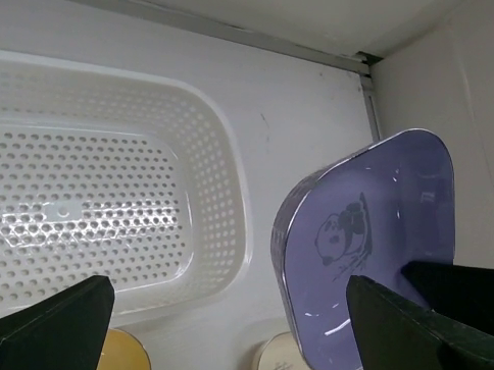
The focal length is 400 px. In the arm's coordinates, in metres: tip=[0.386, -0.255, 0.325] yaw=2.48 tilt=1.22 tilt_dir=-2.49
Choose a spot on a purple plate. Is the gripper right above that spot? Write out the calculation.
Purple plate: pixel (371, 213)
Spot straight below the gripper: (62, 321)
Gap right in the image ≈ 0.139 m
Gap up in the image ≈ 0.064 m
Image right, in the arm's axes = (cos(yaw), sin(yaw)) = (cos(2.48), sin(2.48)) = (-0.789, 0.614)
Image up, in the arm's axes = (-sin(yaw), cos(yaw)) = (-0.614, -0.789)
Move = gap right · image right + gap up · image up = 0.139 · (-0.789, 0.614) + 0.064 · (-0.614, -0.789) = (-0.149, 0.035) m
Target = tip + move = (0.386, -0.255) + (-0.149, 0.035) = (0.237, -0.220) m
Distance to move = √((-0.149)² + 0.035²) = 0.153 m
Lined up (within 0.02 m)? 0.153 ≥ 0.02, so no
